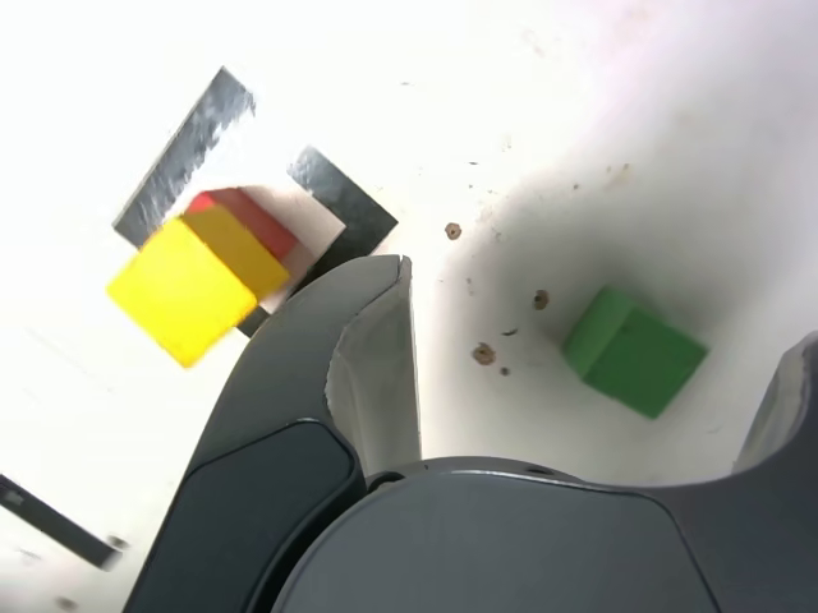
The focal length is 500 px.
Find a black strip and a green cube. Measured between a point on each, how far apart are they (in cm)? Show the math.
Black strip: at (225, 101), depth ~ 22.9 cm
Green cube: at (637, 360), depth ~ 21.2 cm
Gap across the image ~ 21.7 cm
Depth gap = 22.9 - 21.2 = 1.7 cm
Straight-line distance = sqrt(gap across the image**2 + depth gap**2) = sqrt(21.7**2 + 1.7**2) = 21.8 cm
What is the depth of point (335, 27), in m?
0.218
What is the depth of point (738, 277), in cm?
23.9
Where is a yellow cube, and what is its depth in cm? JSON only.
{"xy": [202, 271], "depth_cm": 16.8}
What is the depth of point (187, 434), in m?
0.279
